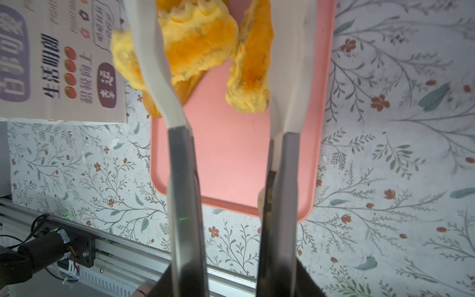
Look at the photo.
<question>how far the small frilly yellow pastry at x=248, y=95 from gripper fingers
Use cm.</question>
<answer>15.2 centimetres</answer>
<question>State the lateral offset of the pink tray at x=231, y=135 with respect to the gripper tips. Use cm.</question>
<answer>0.4 centimetres left</answer>
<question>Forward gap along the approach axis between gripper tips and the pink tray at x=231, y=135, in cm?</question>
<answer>17.2 centimetres</answer>
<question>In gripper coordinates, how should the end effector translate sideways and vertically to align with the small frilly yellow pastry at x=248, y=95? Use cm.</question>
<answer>1.7 centimetres right, then 4.7 centimetres up</answer>
